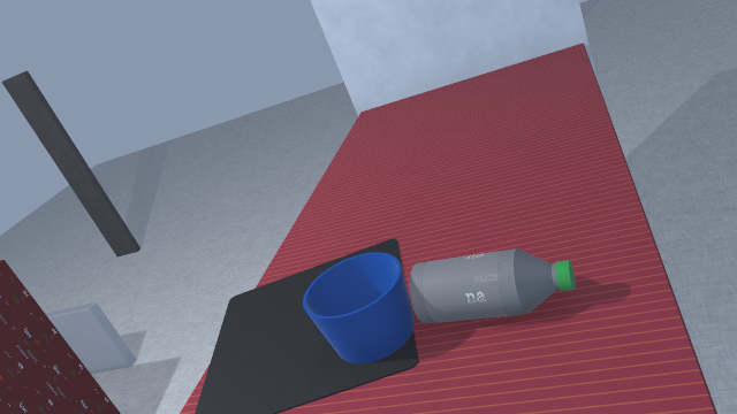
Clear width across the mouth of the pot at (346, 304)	11 centimeters
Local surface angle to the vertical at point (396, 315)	8 deg
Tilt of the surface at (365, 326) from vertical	8 deg
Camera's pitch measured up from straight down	66 deg
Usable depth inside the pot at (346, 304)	7 centimeters
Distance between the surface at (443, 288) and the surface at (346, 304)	15 centimeters
